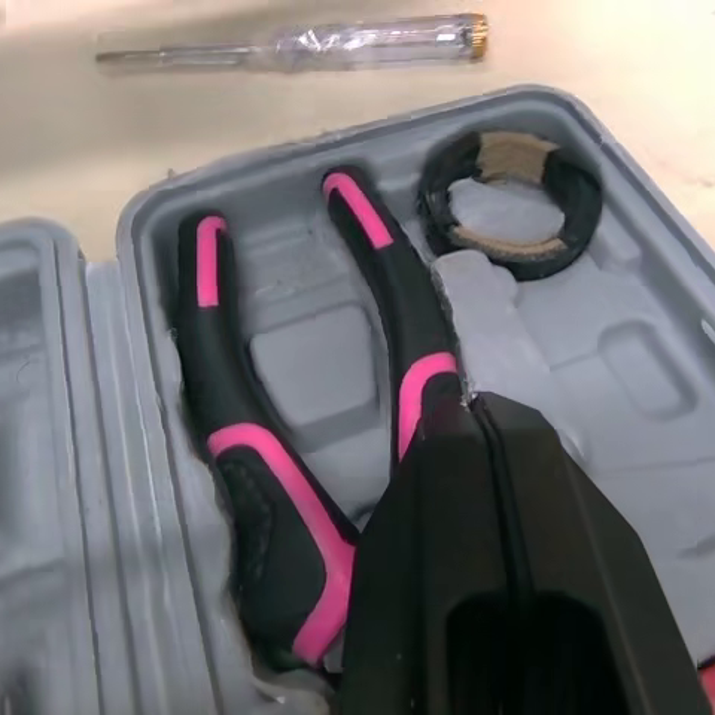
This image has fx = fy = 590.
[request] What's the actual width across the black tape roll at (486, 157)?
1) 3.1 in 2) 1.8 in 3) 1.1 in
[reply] 2) 1.8 in
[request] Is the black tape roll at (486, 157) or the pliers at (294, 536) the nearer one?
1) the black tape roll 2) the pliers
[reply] 2) the pliers
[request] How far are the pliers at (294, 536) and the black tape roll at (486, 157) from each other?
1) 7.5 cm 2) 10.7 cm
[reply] 2) 10.7 cm
